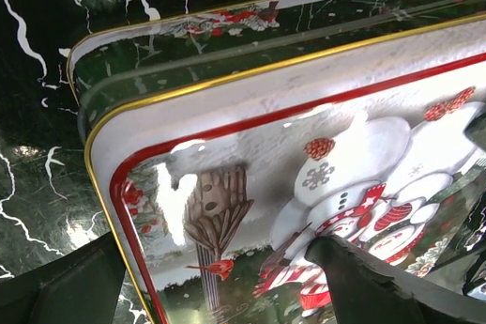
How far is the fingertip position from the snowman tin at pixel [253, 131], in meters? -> ~0.067 meters
